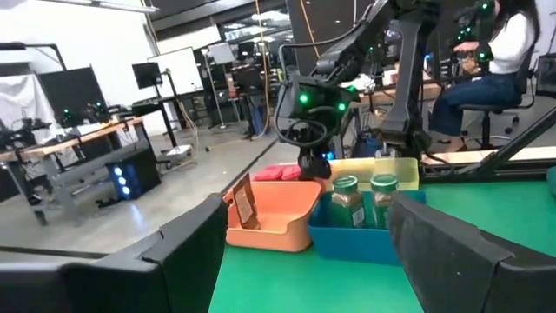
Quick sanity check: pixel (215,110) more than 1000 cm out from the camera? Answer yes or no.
no

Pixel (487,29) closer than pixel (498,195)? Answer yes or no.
no

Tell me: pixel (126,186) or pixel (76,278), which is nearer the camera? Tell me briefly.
The nearer one is pixel (76,278).

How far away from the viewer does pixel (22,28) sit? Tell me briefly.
Approximately 381 cm.

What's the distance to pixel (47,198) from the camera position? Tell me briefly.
It's 343 cm away.

